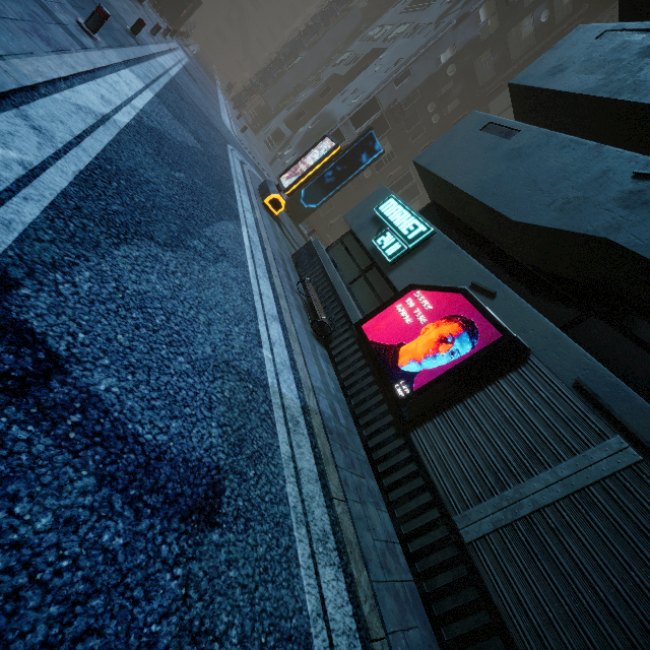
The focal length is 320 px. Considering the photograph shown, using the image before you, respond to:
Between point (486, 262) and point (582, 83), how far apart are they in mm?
4219

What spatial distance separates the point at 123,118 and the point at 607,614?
9244 millimetres

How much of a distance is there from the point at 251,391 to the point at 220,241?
3355mm

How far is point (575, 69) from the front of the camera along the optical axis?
7.45 metres

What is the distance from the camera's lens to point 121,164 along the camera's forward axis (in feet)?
14.8

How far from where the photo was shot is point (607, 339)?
5.52 metres

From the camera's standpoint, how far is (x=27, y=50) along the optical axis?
4258 millimetres

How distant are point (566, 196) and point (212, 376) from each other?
668cm

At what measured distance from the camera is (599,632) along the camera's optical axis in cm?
311

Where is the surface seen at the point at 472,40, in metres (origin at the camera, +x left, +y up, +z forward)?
(-9.56, 18.42, 21.02)

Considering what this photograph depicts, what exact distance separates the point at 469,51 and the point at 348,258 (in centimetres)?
2203

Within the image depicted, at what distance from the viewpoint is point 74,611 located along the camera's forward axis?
1.46 m

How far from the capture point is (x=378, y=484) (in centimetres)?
502

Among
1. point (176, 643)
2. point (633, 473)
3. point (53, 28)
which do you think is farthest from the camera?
point (53, 28)

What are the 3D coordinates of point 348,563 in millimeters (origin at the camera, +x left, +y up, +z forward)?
(-245, -2449, 3342)

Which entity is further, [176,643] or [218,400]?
[218,400]

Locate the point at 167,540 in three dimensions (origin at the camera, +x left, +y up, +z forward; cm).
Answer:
(96, -131, 198)

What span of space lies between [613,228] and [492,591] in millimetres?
5421

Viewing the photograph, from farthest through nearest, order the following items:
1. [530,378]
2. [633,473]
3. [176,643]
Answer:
[530,378]
[633,473]
[176,643]

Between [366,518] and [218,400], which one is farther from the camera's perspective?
[366,518]

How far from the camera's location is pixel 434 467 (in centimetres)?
470

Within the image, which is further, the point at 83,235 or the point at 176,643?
the point at 83,235

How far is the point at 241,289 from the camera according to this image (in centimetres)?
536
